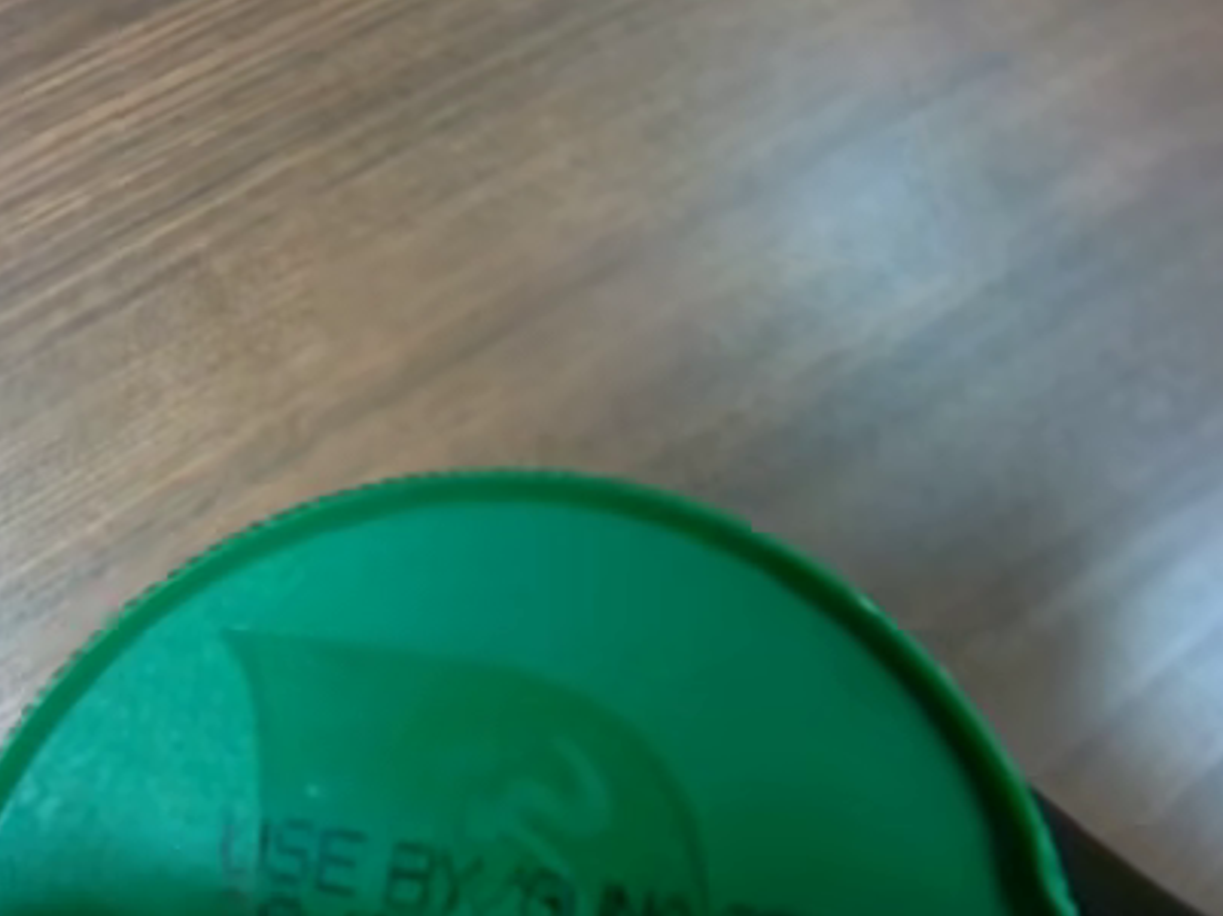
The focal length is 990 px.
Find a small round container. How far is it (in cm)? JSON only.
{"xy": [497, 713], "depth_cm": 5.9}
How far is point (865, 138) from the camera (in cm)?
25.8
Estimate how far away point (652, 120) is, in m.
0.244
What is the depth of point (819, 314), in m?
0.253
